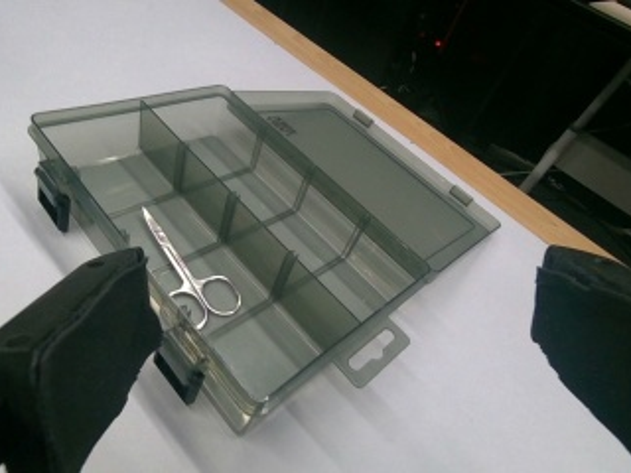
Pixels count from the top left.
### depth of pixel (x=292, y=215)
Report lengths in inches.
11.6in

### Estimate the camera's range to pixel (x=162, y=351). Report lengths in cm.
17.8cm

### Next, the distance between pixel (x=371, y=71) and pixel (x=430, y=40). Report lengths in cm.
34.7cm

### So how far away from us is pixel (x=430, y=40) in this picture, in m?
1.801m

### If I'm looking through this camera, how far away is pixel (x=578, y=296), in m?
0.078m

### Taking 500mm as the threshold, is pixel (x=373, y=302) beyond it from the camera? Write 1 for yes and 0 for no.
0

